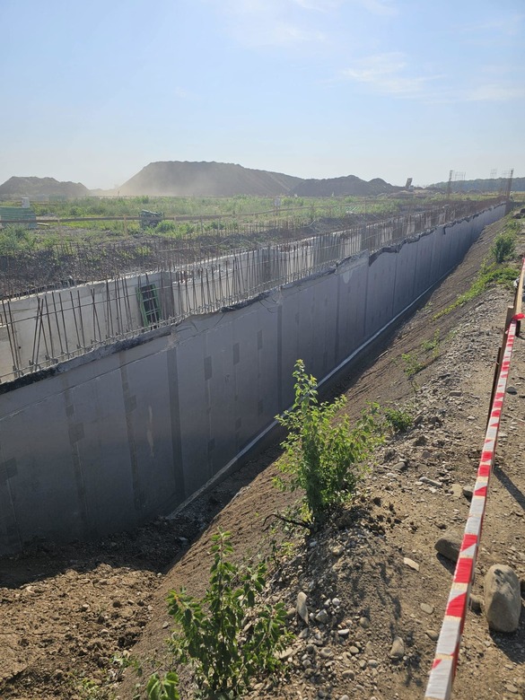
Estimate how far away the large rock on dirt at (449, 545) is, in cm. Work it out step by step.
Edge pixels: (452, 531), (452, 562)
Physical size ≈ 25.2 cm
Size in the image = 562 − 531 = 31 px
Focal length ≈ 510 px
Depth = focal length × physical size ÷ size in the image = 510 × 25.2 ÷ 31 = 414.6 cm
